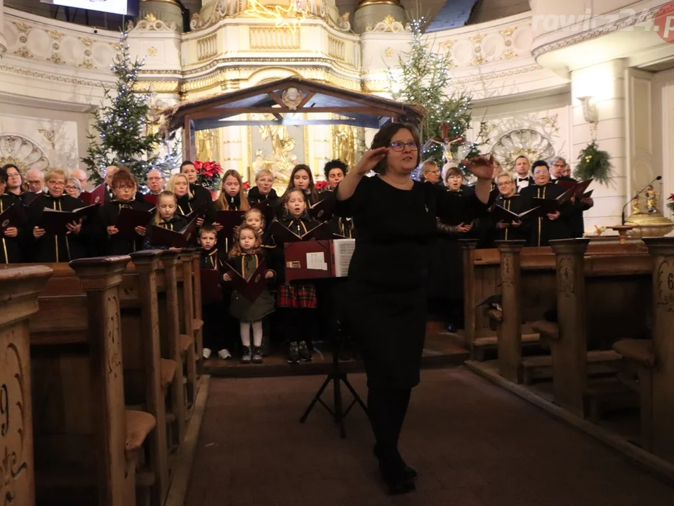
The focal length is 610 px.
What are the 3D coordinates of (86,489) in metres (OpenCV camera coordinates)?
(-0.83, 0.78, 1.98)

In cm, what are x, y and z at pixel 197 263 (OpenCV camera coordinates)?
(-108, 8, 466)

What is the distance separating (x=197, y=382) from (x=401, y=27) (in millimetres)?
10128

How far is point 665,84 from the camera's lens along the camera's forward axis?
9.90 meters

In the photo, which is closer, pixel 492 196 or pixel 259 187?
pixel 492 196

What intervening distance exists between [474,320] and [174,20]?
393 inches

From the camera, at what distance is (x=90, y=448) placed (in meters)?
1.94

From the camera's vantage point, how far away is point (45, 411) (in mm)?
2068

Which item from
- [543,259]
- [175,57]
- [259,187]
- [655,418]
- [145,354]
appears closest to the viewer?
[145,354]

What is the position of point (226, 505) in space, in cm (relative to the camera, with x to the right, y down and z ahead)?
(-46, 106, 253)

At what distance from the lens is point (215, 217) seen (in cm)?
523

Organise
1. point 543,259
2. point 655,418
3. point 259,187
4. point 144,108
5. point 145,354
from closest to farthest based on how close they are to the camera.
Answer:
point 145,354 < point 655,418 < point 543,259 < point 259,187 < point 144,108

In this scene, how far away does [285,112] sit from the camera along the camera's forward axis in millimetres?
8001

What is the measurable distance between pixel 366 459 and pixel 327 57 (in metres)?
9.63

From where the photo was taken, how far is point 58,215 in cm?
469

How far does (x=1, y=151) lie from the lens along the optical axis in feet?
35.1

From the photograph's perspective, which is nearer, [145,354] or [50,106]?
[145,354]

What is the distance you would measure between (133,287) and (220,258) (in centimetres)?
269

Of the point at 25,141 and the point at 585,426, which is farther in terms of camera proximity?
the point at 25,141

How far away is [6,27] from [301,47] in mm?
5136

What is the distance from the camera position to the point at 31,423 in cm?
119

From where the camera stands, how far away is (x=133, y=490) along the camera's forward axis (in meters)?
2.05

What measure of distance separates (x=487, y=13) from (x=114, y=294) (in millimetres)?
13613
